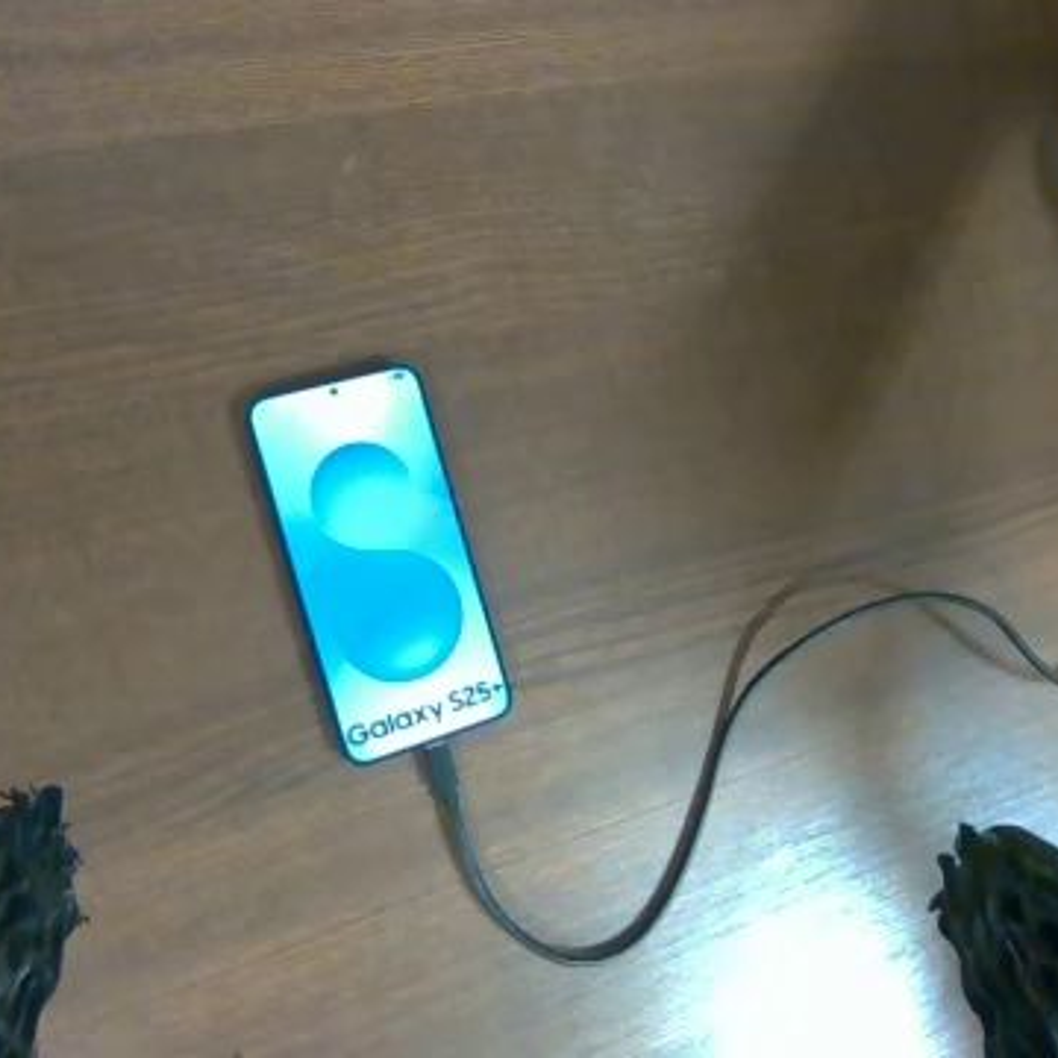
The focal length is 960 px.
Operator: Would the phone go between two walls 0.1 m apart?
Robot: yes
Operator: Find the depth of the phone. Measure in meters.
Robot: 0.403 m
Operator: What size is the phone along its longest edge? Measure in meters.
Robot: 0.156 m
